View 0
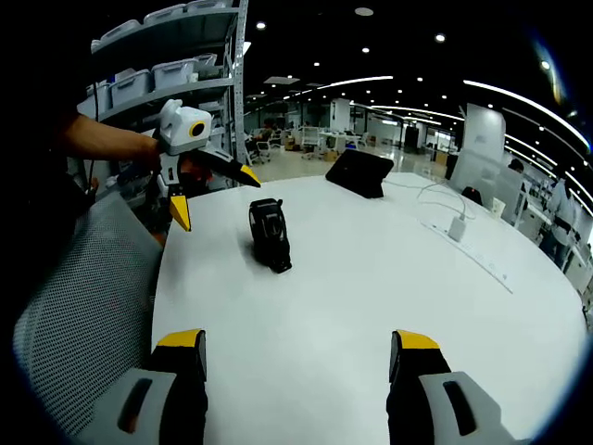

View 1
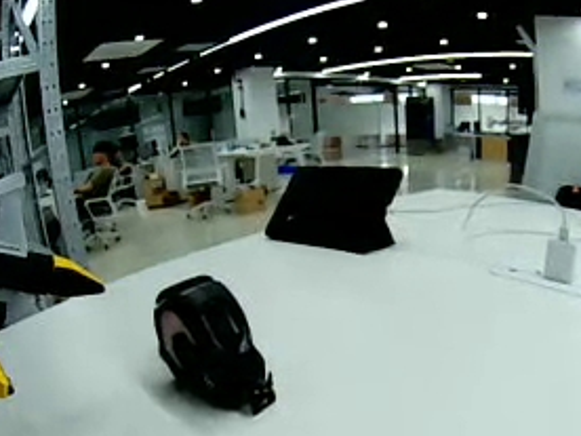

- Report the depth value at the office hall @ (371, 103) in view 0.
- approx. 4.62 m
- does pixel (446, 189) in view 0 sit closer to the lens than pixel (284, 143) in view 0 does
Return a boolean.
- true
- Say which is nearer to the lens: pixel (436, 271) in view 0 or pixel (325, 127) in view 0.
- pixel (436, 271) in view 0
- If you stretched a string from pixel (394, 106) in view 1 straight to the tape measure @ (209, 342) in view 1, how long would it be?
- approx. 5.45 m
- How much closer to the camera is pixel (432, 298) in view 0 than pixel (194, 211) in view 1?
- 4.29 m
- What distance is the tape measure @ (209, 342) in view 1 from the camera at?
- approx. 0.29 m
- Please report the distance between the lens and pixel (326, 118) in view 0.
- approx. 5.12 m
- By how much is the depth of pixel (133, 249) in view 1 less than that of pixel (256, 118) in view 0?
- 1.24 m
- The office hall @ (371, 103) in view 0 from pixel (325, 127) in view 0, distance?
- approx. 1.72 m
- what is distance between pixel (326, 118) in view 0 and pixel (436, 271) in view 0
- approx. 6.08 m
